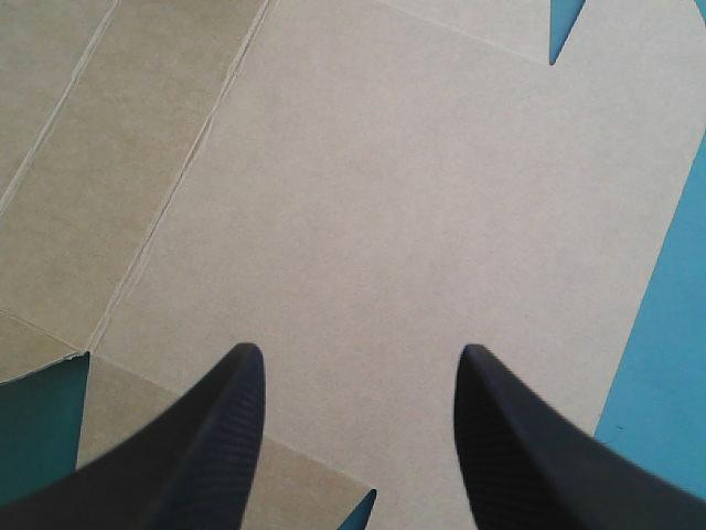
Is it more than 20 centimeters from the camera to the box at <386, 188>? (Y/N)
Y
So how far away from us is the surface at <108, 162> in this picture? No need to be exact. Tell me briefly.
Looks like 35 centimeters.
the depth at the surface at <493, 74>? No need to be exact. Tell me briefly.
35 centimeters from the camera.
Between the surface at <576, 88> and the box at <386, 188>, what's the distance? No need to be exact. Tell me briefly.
Around 14 centimeters, point to point.
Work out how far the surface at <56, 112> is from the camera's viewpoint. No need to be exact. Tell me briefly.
Maybe 35 centimeters.
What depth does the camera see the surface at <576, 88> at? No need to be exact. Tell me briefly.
About 35 centimeters from the camera.
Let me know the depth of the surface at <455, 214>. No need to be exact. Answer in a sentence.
The surface at <455, 214> sits about 34 centimeters away.
